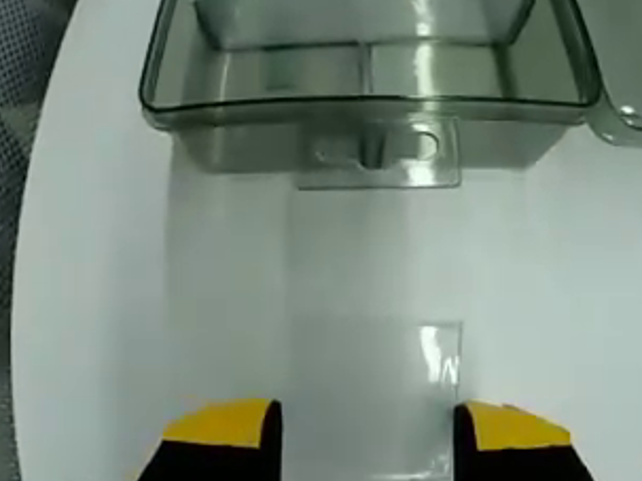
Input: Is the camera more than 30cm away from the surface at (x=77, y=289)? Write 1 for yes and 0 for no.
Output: 0
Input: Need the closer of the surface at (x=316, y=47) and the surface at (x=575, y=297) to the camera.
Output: the surface at (x=575, y=297)
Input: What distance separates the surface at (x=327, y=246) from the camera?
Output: 13.6cm
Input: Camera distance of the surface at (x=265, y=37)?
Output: 15.1cm
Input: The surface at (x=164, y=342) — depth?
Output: 13.4cm
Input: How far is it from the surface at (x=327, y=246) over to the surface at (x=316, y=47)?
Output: 7.3cm
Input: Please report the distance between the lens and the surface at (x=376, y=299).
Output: 13.2cm
